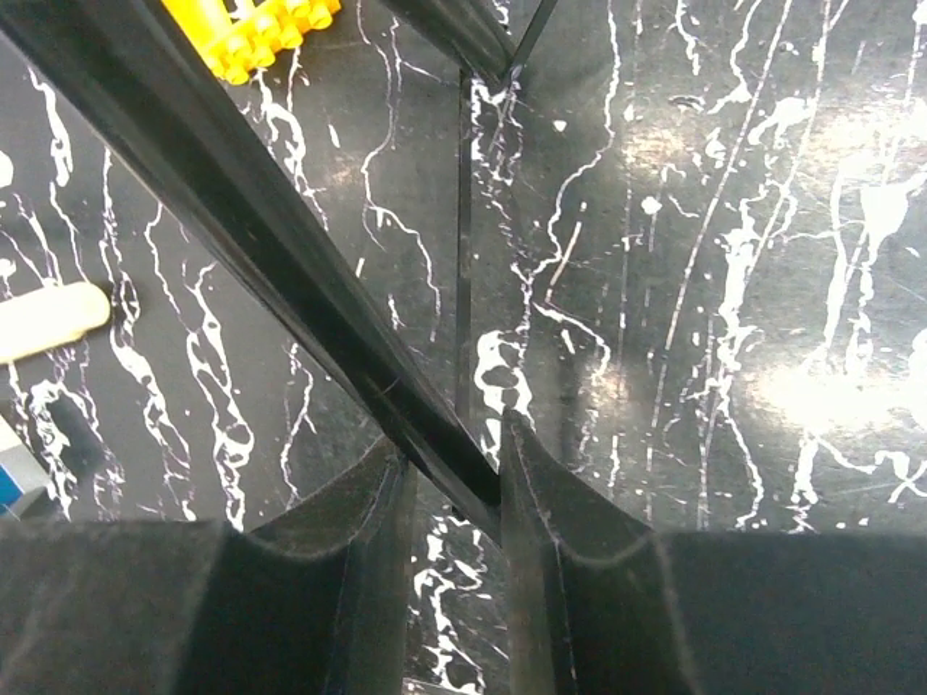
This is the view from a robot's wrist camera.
- To put the black tube at 118,57 at the image centre by sliding the object itself, should it move left or right?
- right
- If someone blew on the black tube at 118,57 from the side facing the middle of the photo, which way would it drift in the image, right or left?
- left
- Would the yellow block at 236,47 mostly fit inside a crop of the image's left half?
- yes
